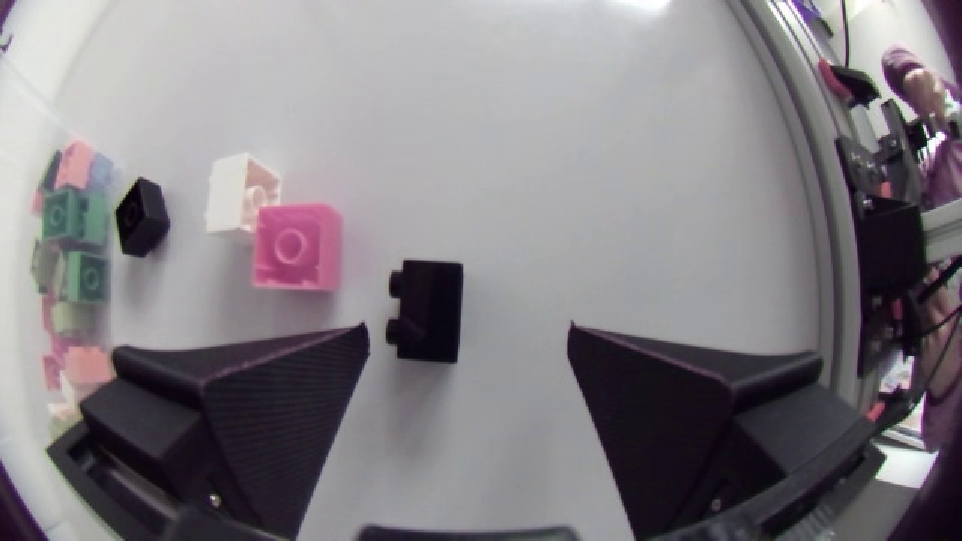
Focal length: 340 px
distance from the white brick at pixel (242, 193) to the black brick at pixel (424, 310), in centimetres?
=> 8.4 cm
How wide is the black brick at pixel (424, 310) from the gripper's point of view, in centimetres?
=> 1.9 cm
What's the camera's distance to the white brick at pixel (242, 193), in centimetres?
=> 11.0 cm
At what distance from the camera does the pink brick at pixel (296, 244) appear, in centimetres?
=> 11.9 cm
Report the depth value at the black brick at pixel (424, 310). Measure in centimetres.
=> 10.4 cm
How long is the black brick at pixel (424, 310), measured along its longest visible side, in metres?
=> 0.031 m
